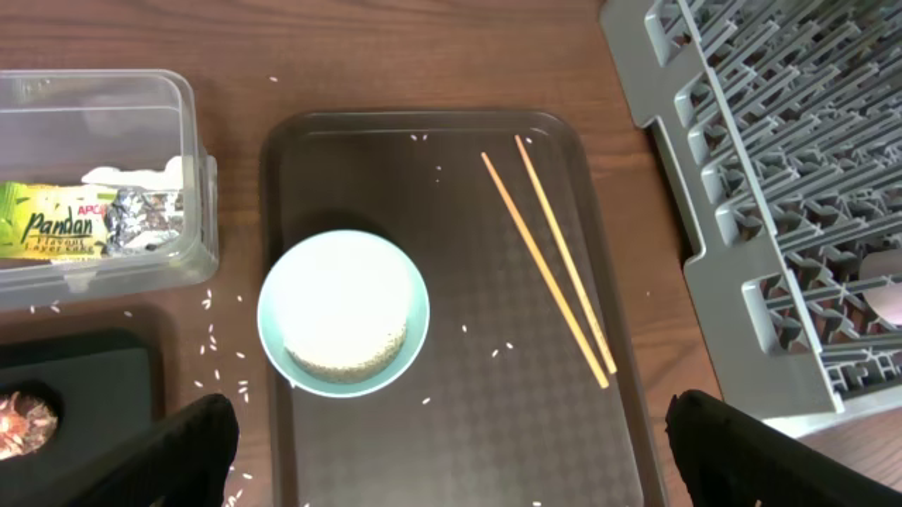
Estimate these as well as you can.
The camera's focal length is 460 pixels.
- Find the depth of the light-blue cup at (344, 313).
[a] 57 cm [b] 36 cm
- [b] 36 cm
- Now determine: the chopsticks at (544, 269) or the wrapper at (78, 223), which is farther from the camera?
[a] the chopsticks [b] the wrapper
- [a] the chopsticks
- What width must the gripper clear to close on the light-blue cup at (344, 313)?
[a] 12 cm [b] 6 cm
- [a] 12 cm
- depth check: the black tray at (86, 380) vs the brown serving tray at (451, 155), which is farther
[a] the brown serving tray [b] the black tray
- [a] the brown serving tray
